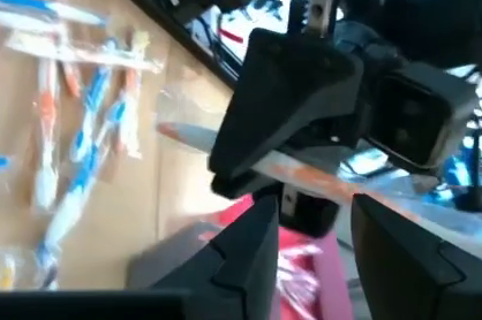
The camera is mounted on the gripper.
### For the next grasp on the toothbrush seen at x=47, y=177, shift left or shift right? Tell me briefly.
That's left.

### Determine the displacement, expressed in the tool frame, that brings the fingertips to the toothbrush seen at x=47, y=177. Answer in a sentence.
It's 205 mm to the left, 71 mm down and 177 mm forward in the gripper's frame.

